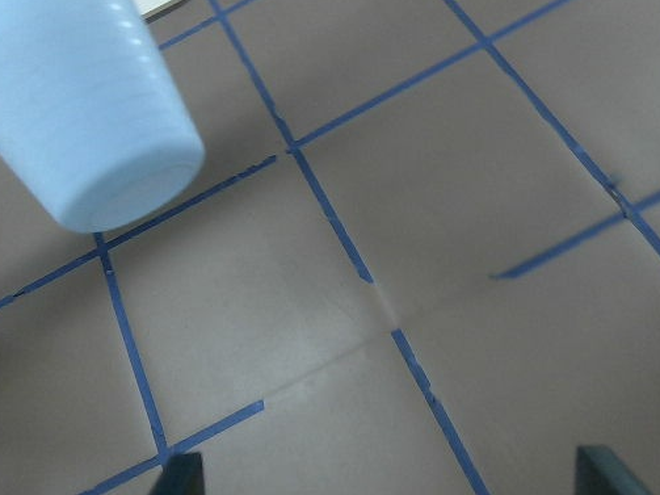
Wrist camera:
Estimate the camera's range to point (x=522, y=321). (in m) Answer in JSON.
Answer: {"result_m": 0.531}
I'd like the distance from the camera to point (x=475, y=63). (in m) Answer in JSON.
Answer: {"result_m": 0.657}
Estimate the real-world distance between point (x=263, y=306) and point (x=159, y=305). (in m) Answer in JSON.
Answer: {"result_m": 0.112}
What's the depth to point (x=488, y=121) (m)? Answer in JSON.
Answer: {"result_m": 0.623}
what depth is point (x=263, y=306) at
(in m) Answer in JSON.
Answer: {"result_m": 0.598}
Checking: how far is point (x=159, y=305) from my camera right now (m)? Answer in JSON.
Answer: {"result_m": 0.627}
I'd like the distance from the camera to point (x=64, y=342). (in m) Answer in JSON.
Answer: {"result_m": 0.636}
